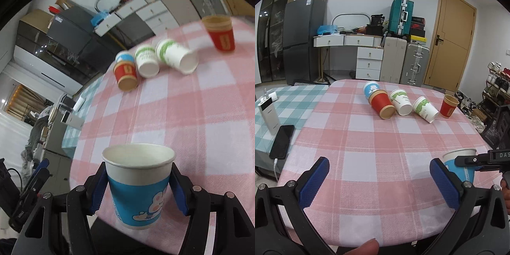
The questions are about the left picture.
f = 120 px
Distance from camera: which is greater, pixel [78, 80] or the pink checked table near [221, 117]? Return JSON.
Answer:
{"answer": "pixel [78, 80]"}
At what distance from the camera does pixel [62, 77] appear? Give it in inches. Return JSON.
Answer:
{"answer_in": 100.0}
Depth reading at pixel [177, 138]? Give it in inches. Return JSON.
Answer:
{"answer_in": 7.5}
